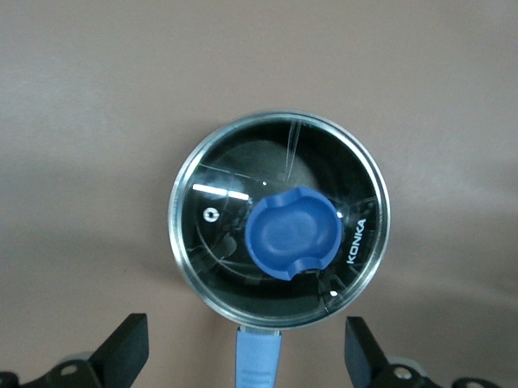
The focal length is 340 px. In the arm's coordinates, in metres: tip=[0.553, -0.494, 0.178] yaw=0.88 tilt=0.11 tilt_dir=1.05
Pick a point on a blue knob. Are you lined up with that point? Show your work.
Blue knob: pixel (291, 232)
Where the gripper would land: (239, 257)
Error right in the image ≈ 0.031 m
Error up in the image ≈ 0.043 m
Image right, in the arm's axes = (cos(yaw), sin(yaw)) = (cos(0.88), sin(0.88)) = (0.637, 0.771)
Image up, in the arm's axes = (-sin(yaw), cos(yaw)) = (-0.771, 0.637)
Move = error right * image right + error up * image up = 0.031 * (0.637, 0.771) + 0.043 * (-0.771, 0.637) = (-0.013, 0.051) m
Goal = tip + move = (0.553, -0.494) + (-0.013, 0.051) = (0.540, -0.443) m
Length of the move = sqrt((-0.013)^2 + 0.051^2) = 0.053 m
Lined up (within 0.02 m)? 0.053 >= 0.02, so no
